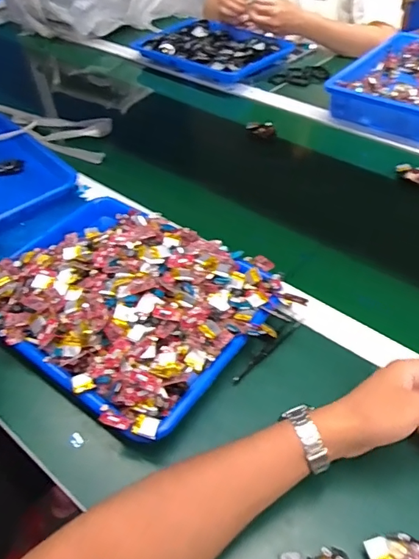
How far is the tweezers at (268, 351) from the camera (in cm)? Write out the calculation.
Edge pixels: (232, 382), (295, 322)
Real size across the view ~ 10.0 cm
Apparent size = sqrt((295 - 232)**2 + (382 - 322)**2) = 87 px
Focal length ~ 460 px
Depth = focal length * real size / apparent size = 460 * 10.0 / 87 = 52.9 cm
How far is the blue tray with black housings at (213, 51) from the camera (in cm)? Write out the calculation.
Edge pixels: (132, 44), (295, 47)
Real size across the view ~ 38.9 cm
Apparent size = sqrt((295 - 132)**2 + (47 - 44)**2) = 163 px
Depth = focal length * real size / apparent size = 460 * 38.9 / 163 = 109.8 cm
